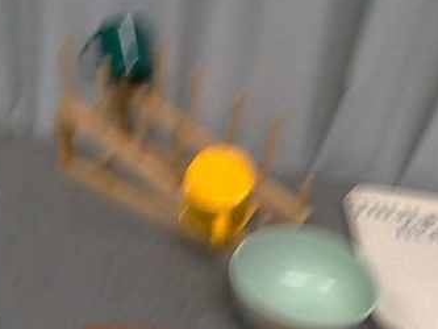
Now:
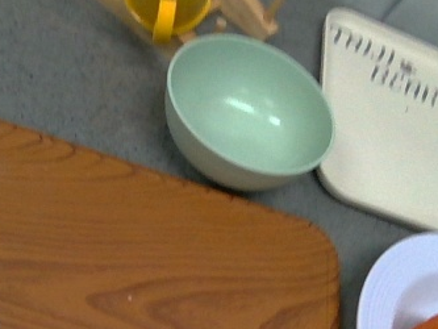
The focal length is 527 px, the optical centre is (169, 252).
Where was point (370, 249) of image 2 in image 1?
out of view
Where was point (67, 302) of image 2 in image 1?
out of view
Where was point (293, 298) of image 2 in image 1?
out of view
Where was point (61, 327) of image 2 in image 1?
out of view
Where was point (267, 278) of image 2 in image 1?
out of view
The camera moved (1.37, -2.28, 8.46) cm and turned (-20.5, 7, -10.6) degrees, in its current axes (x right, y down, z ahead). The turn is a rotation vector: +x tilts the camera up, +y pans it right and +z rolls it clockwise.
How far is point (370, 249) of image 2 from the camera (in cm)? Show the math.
Same point in image 1: out of view, so can't triangulate
Depth ≈ 43.1 cm
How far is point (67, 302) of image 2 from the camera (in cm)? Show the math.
Same point in image 1: out of view, so can't triangulate
Depth ≈ 31.8 cm
